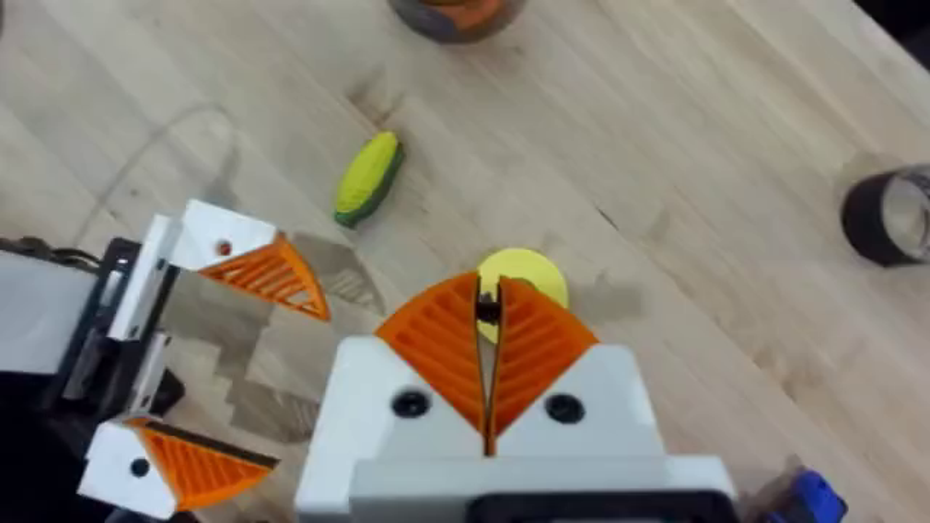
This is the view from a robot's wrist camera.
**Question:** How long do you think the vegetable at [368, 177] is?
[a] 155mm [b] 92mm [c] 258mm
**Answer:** b

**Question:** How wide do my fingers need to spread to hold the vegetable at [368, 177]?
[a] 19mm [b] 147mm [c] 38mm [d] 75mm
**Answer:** c

